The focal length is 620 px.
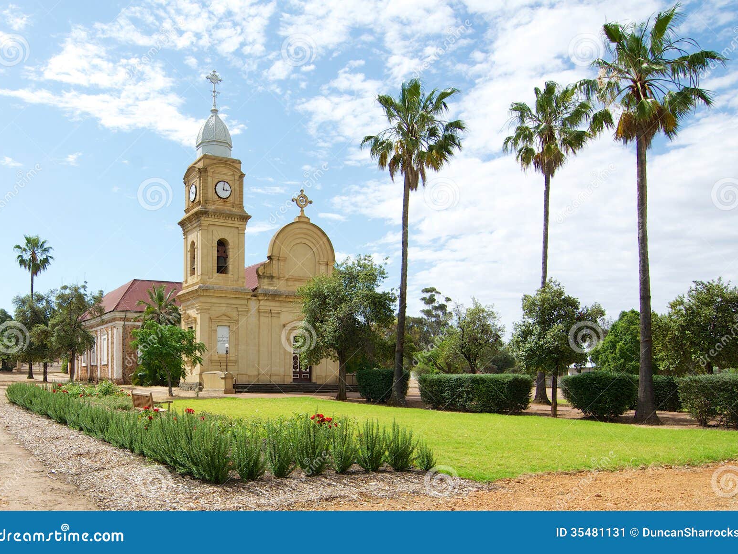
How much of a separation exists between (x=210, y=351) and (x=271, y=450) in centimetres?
2959

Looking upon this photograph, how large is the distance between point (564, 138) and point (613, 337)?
31265 millimetres

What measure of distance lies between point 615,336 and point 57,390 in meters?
45.6

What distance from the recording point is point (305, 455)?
10.0 meters

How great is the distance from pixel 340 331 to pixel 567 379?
12140 mm

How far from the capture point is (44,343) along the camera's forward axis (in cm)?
4397

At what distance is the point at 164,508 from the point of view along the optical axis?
7816mm

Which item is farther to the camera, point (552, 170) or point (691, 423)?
point (552, 170)

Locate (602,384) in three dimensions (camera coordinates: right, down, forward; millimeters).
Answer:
(7863, 3618, 20807)

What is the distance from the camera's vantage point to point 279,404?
26135mm

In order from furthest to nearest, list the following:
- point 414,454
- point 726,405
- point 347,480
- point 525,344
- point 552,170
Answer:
1. point 552,170
2. point 525,344
3. point 726,405
4. point 414,454
5. point 347,480

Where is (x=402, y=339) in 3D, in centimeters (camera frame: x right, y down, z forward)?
(153, 283, 2798)

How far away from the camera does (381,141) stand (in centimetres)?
2834

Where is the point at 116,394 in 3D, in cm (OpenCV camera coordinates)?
(-986, 458, 2423)

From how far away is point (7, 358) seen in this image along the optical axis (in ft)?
150

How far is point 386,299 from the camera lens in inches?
1214

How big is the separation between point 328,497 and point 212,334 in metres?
31.0

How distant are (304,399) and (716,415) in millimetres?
18012

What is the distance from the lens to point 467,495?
8988 millimetres

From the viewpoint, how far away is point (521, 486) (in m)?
9.65

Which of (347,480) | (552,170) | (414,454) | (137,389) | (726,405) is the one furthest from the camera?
(137,389)

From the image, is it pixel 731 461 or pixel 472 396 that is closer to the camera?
pixel 731 461

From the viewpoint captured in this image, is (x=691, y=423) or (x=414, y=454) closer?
(x=414, y=454)
